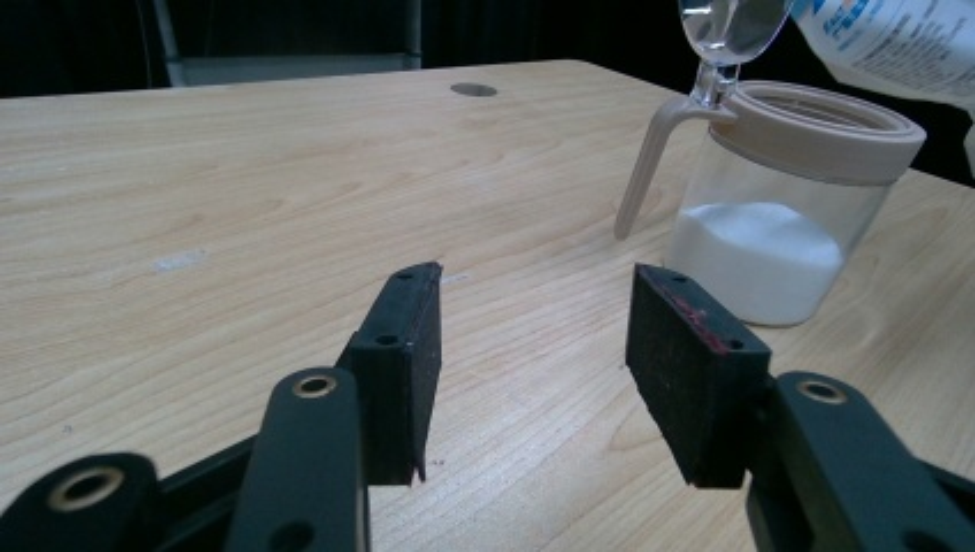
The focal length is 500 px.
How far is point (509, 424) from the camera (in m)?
0.174
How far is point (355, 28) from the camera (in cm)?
161.4
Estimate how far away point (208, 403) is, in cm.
16.7
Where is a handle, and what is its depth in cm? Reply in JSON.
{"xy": [679, 109], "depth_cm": 20.7}
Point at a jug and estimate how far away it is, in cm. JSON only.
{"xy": [808, 150], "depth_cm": 18.8}
